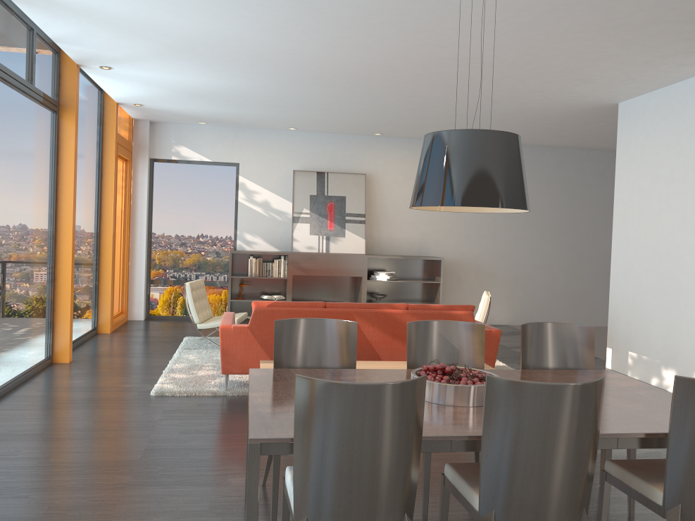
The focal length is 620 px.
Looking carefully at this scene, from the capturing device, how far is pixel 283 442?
2.29 metres

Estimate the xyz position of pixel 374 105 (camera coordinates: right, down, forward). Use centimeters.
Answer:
(34, -200, 800)

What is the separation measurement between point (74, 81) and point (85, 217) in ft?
6.30

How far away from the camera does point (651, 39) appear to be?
506 cm

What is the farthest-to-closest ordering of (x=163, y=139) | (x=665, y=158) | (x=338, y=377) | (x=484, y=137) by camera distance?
(x=163, y=139) > (x=665, y=158) > (x=338, y=377) > (x=484, y=137)

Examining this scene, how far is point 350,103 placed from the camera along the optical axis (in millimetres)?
7922

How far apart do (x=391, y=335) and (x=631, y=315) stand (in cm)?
310

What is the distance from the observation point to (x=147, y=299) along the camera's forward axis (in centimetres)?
1005

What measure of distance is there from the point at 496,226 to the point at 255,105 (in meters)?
4.81

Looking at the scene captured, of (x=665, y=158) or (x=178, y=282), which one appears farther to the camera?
(x=178, y=282)

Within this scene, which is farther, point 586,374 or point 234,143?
point 234,143

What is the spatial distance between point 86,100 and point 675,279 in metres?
7.00

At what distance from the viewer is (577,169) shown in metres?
11.0

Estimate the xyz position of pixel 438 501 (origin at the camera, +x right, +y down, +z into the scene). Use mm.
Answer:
(505, 1339, 3486)

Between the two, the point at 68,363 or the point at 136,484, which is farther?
the point at 68,363

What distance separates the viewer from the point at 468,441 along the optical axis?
2.42 metres

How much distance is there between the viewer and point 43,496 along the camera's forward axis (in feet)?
11.0

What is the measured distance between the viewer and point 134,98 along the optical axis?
8.12 meters

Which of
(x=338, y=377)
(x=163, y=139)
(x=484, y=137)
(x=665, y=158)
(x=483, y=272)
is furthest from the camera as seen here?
(x=483, y=272)

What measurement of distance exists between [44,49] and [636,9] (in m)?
5.29

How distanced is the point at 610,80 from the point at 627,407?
4521 mm

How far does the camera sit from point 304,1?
450 centimetres

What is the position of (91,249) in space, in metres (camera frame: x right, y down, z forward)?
(-3.35, -0.14, 8.16)
